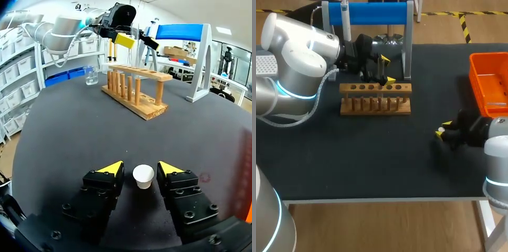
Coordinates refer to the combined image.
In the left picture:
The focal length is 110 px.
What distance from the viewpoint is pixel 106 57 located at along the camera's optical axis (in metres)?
1.64

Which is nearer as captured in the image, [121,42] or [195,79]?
[121,42]

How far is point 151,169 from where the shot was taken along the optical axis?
0.345 ft

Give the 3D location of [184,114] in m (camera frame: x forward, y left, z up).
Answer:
(0.228, -0.135, 0.026)

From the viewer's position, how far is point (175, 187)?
0.08 meters

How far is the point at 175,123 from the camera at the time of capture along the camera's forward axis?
0.671 ft

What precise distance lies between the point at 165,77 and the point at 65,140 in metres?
0.22

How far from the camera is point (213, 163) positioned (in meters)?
0.12

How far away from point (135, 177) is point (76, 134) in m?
0.14

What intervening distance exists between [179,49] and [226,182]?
12.678 ft

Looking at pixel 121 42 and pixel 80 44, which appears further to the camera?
pixel 80 44

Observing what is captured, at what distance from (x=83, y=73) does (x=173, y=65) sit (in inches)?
62.69

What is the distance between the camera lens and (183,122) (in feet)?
0.67

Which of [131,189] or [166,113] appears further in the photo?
[166,113]

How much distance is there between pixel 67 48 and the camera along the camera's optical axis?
0.28 metres

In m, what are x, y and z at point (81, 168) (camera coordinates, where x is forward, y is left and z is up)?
(0.136, 0.062, -0.058)

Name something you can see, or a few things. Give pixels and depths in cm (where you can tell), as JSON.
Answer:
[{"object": "glass beaker", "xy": [91, 76]}, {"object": "small white stopper", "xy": [144, 176], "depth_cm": 10.0}]

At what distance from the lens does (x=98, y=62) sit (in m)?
2.04
